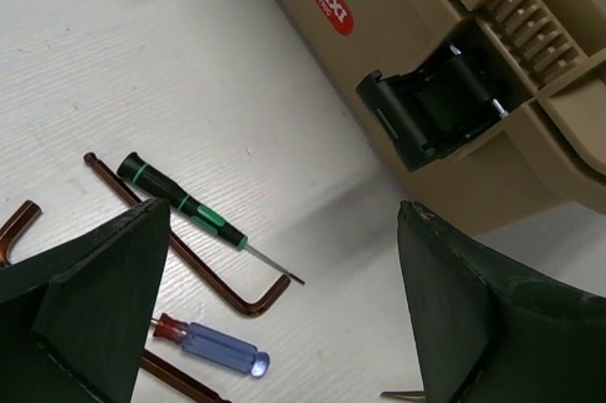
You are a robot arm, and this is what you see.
Does the TCP fall short of the red collar at 169,328 after 1.1cm along its heading?
Answer:
yes
Is the black latch at 427,108 beyond where the jaws end up after a 7cm advance along their pointing direction?
Answer:
yes
The red collar at 169,328, left or right of the fingertips, and how much? No need to be exact.
Answer:
7cm left
In order to align with the black latch at 427,108, should the arm translate left or right?
Answer:
right
